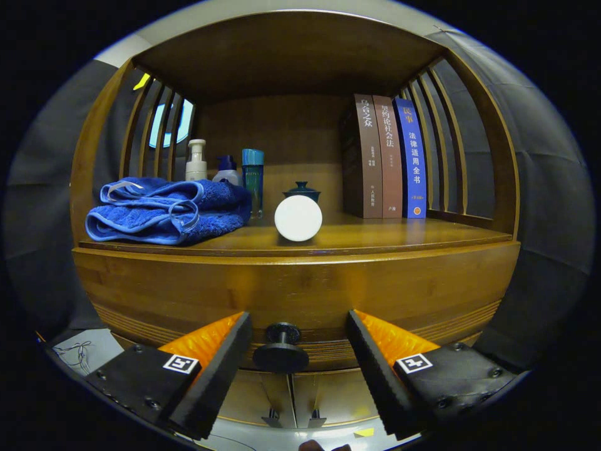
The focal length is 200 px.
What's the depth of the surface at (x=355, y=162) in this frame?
346 millimetres
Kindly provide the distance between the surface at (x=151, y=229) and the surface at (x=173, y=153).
314 millimetres
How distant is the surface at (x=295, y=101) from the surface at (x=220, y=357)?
564 millimetres
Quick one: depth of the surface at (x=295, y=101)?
432 millimetres
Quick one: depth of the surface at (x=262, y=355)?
95 millimetres
